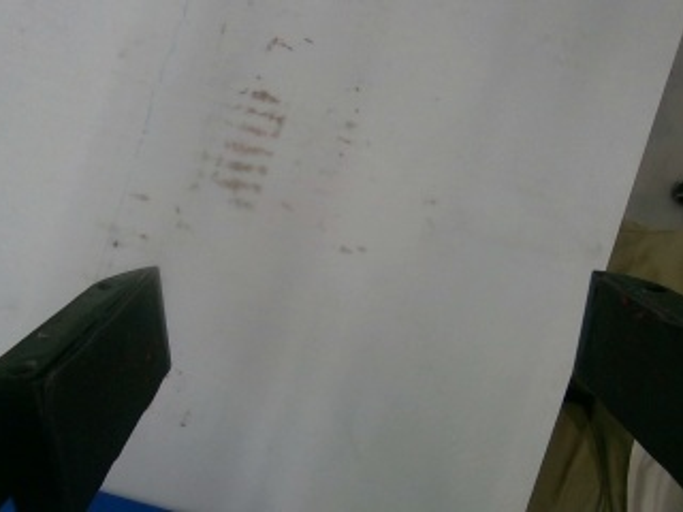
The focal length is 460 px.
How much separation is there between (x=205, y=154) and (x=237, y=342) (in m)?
0.114

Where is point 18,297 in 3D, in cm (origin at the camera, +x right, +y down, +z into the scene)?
(-18.8, 2.4, 26.1)

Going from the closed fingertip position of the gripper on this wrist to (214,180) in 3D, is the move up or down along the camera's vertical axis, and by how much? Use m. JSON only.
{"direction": "up", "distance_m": 0.053}

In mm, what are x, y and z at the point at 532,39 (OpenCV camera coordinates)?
(122, -138, 299)

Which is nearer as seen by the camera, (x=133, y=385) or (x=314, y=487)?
(x=133, y=385)

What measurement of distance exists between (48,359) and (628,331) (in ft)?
0.304

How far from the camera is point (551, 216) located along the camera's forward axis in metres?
0.307

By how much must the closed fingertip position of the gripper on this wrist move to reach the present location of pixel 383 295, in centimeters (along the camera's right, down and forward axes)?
(2.1, 1.7, 18.0)

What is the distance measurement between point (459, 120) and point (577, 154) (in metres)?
0.081

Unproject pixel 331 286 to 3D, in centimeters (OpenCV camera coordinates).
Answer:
(-0.6, 1.9, 29.0)

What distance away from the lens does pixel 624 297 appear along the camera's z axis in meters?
0.085

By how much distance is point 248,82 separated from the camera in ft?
0.940

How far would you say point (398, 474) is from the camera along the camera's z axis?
290 millimetres

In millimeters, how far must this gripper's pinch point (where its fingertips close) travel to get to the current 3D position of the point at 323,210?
182

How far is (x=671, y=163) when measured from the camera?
1.224m

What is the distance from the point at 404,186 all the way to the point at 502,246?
0.075 meters

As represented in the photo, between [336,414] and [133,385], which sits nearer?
[133,385]

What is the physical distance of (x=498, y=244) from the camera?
30.3 centimetres

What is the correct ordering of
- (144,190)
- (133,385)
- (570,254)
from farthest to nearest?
(570,254), (144,190), (133,385)

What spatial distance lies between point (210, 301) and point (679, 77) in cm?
143.6

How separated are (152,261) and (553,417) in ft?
0.873

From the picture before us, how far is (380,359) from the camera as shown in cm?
29.2

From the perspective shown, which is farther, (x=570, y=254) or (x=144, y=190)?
(x=570, y=254)

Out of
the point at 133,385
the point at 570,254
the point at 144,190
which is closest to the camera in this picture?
the point at 133,385

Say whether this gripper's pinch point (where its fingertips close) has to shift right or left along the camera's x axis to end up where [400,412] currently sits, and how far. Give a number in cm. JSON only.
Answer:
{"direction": "right", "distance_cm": 3.1}

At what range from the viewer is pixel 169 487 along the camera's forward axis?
0.882ft

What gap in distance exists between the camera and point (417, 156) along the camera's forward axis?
298 millimetres
